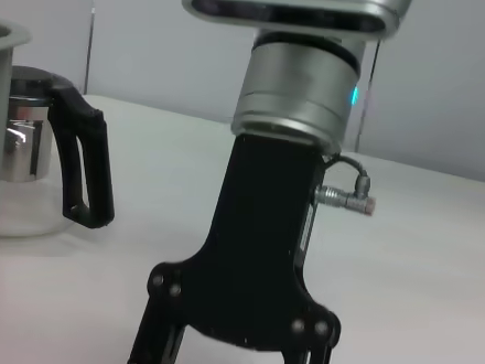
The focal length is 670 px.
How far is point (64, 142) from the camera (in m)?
0.52
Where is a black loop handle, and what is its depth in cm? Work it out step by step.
Pixel: (75, 120)
Endpoints: (71, 84), (93, 228)
Span in the image = √((93 - 71)² + (228 - 84)²) = 146 px
Physical span ≈ 11.3 cm
Depth = focal length × physical span / span in the image = 670 × 11.3 / 146 = 51.9 cm
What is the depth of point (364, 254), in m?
0.59
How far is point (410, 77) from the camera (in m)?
0.85
